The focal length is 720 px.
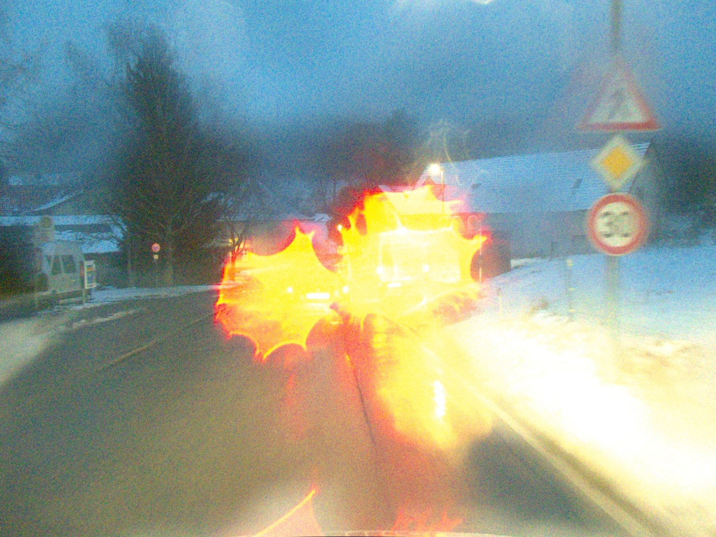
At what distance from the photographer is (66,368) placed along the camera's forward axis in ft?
40.5

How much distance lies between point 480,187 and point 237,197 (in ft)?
102

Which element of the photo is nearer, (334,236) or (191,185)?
(191,185)

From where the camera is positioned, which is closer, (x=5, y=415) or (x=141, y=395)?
(x=5, y=415)

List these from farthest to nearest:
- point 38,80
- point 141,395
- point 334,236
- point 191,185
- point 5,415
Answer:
point 334,236, point 191,185, point 38,80, point 141,395, point 5,415

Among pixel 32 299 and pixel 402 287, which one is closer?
pixel 32 299

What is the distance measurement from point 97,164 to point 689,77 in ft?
121

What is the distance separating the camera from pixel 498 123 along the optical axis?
724 centimetres

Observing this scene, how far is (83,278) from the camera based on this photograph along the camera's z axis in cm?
2789

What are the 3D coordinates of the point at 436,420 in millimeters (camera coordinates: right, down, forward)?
(773, 1440, 7185)

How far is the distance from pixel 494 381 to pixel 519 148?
2984 mm

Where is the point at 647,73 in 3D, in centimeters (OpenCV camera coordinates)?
(263, -169, 659)

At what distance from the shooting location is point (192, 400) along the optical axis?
28.2ft

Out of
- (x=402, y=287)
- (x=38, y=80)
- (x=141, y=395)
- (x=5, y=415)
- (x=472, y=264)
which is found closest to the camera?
(x=5, y=415)

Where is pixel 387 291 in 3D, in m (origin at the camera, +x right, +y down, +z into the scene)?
(1.14, 0.84, 28.19)

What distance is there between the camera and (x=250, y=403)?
325 inches

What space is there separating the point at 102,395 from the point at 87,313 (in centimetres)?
1616

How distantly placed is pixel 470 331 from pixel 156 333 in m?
8.83

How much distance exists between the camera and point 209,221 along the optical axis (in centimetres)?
5322

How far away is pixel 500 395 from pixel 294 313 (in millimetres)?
8570

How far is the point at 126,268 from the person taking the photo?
53.0m

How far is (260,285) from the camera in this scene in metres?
16.2

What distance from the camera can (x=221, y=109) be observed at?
3824 cm
